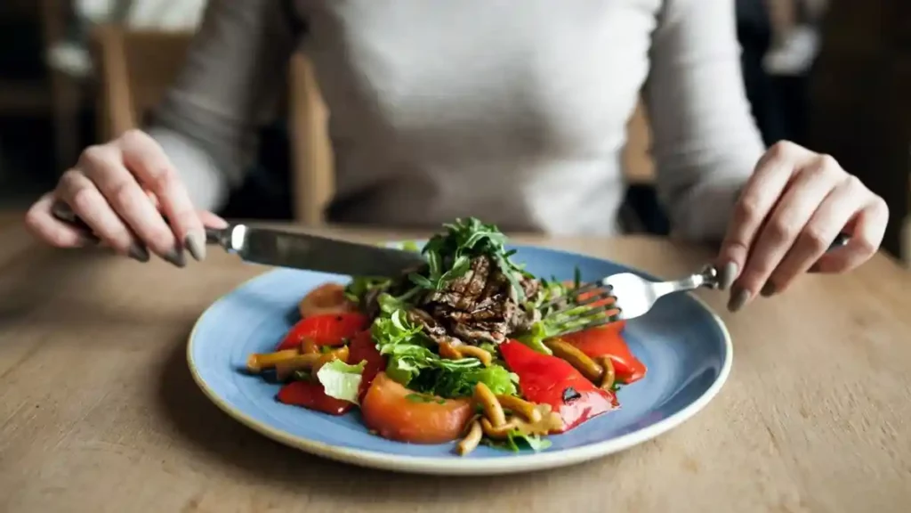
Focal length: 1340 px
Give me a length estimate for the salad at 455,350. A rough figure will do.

~0.19 m.

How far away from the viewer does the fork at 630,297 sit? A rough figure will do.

~0.70 m.

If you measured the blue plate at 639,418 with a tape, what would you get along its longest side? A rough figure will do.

~0.26 m.

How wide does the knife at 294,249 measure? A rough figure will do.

~0.02 m.

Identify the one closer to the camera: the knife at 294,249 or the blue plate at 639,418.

The blue plate.

